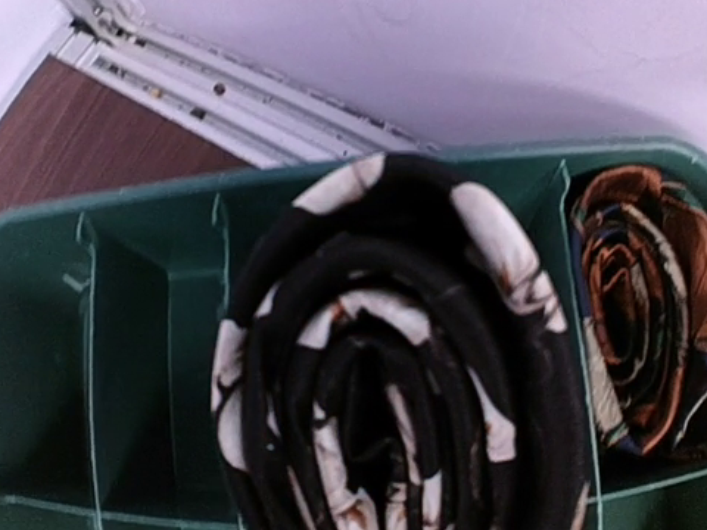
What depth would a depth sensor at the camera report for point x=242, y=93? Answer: About 32.8 cm.
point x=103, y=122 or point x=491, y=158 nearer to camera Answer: Point x=491, y=158, I think.
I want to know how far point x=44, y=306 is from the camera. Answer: Maybe 20.9 cm.
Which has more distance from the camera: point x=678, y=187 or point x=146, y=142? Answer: Probably point x=146, y=142.
